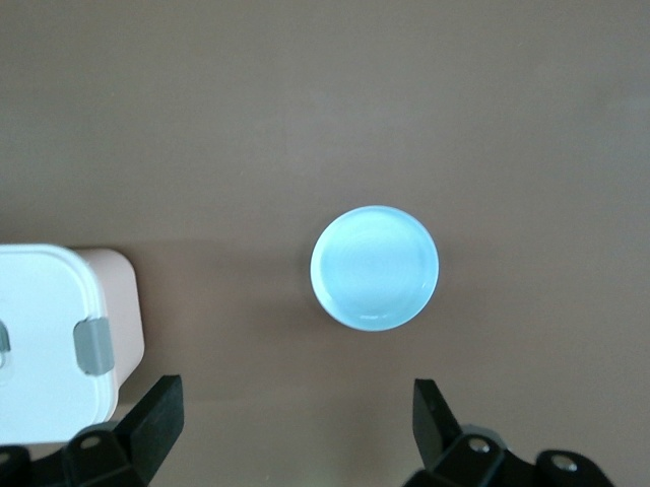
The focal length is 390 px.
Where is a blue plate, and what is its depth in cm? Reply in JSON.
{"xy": [376, 256], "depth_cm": 57.9}
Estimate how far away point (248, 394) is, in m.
0.618
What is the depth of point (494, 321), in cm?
59.6
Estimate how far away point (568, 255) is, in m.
0.579
